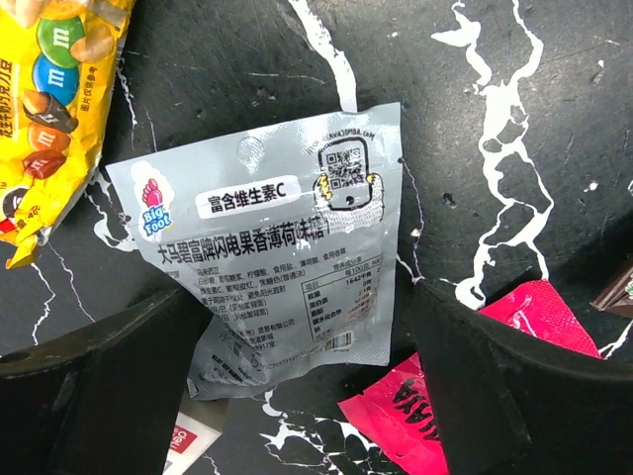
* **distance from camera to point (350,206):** 4.3 inches
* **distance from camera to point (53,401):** 2.6 inches
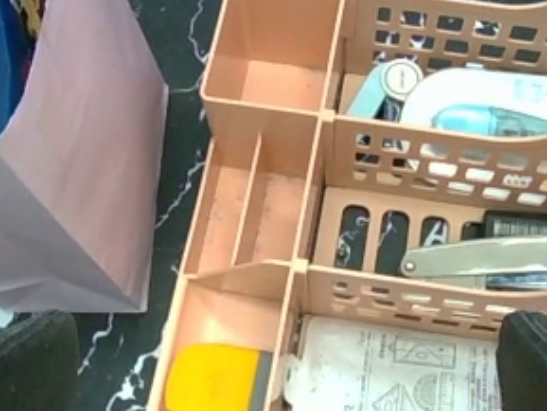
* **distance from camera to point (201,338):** 15.6 inches
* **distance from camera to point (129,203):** 15.3 inches
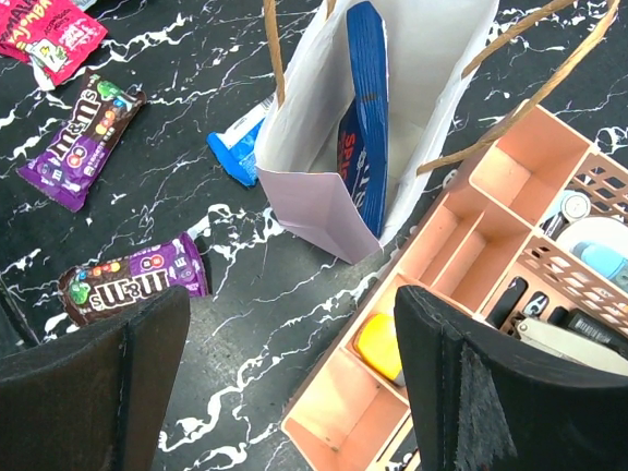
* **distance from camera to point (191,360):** 15.4 inches
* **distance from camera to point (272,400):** 15.3 inches
